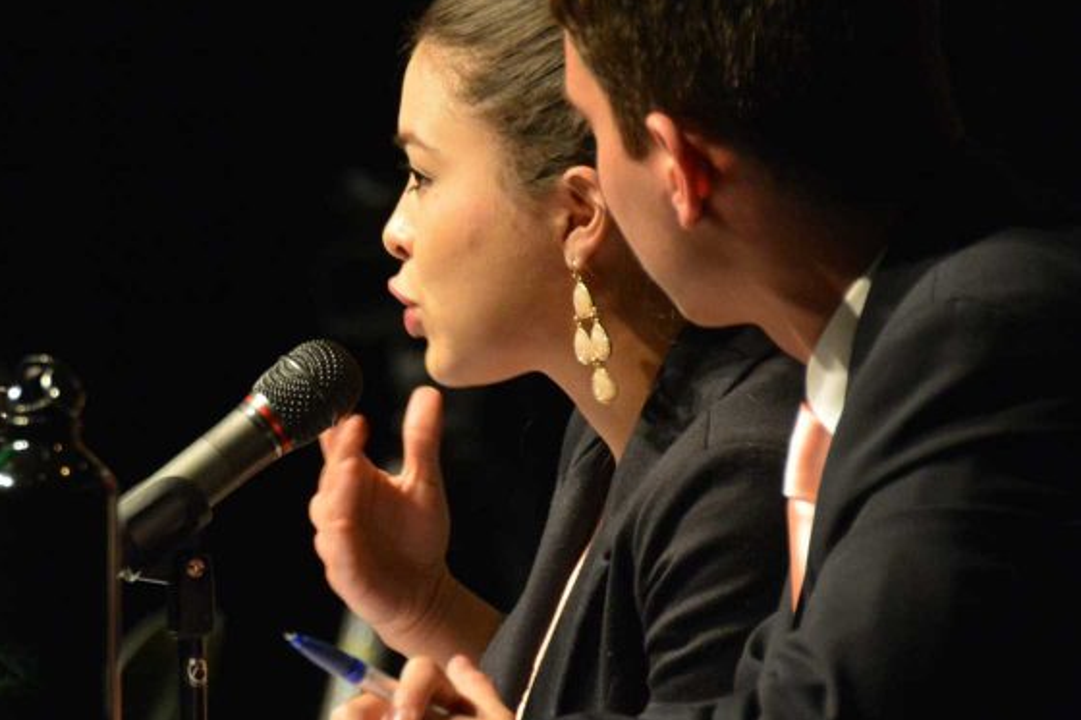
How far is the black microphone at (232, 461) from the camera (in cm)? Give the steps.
Opposite edges: (118, 564), (356, 360)
Actual span across the line of sight ≈ 18.5 cm
Apparent span = √((356 − 118)² + (564 − 360)²) = 313 px
Focal length ≈ 10640 px
Depth = focal length × actual span ÷ apparent span = 10640 × 18.5 ÷ 313 = 628.9 cm
